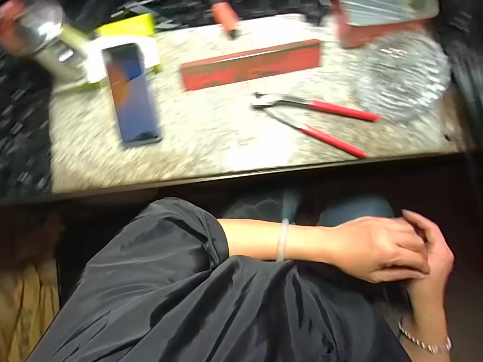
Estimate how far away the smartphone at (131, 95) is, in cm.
36.9
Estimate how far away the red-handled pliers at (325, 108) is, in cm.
35.8
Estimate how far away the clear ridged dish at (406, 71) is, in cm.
34.1
